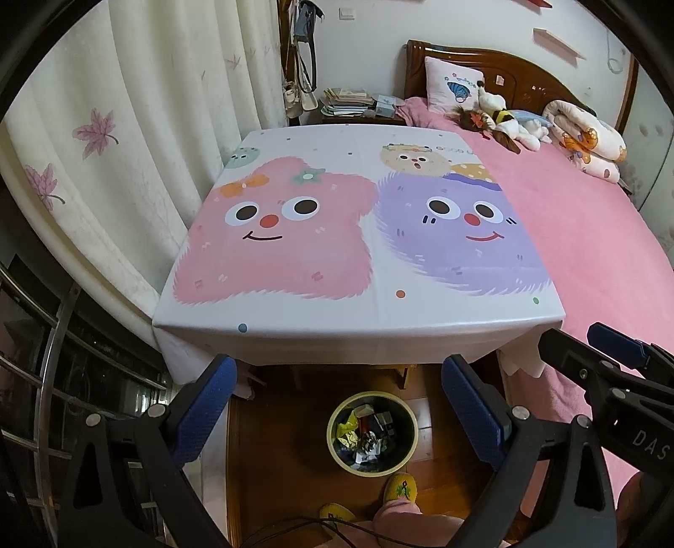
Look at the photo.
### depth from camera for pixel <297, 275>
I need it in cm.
About 36.5 cm

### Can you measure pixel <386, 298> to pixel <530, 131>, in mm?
About 1619 mm

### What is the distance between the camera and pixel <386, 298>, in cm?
About 33.9 cm

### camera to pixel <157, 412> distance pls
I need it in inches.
About 2.5 in

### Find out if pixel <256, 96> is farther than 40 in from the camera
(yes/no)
No

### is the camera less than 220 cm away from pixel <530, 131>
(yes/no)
Yes

